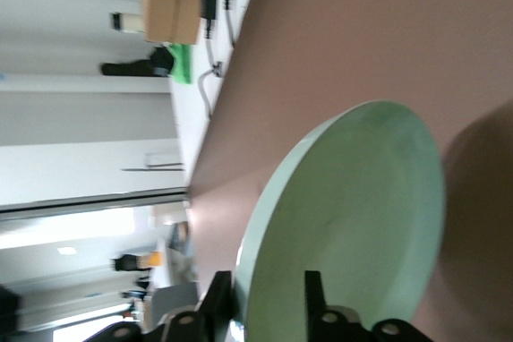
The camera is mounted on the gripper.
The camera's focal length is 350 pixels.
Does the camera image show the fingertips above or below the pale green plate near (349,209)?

below

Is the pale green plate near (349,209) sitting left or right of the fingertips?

right

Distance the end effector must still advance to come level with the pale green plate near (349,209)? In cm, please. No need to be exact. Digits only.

4

